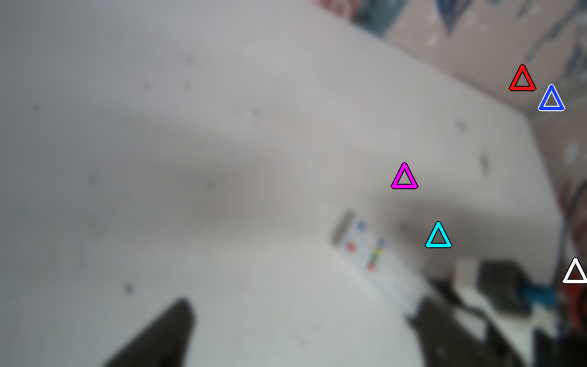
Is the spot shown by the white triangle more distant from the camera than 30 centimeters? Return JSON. {"result": true}
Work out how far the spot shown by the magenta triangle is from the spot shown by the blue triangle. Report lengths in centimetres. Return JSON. {"result_cm": 65.1}
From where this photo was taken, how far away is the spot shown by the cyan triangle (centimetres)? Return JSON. {"result_cm": 36.1}
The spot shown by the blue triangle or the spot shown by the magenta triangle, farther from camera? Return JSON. {"result": "spot shown by the blue triangle"}
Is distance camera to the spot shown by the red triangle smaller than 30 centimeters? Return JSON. {"result": false}
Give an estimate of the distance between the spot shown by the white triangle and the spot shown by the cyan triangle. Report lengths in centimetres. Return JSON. {"result_cm": 39.4}
